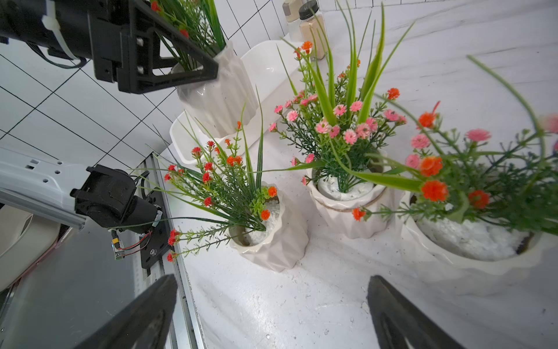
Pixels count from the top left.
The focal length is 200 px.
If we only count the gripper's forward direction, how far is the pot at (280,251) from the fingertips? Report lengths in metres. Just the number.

0.098

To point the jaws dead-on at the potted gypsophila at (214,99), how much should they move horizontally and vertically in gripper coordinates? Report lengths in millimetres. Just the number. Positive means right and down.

-68, -59

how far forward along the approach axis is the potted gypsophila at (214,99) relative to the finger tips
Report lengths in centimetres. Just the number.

17.5

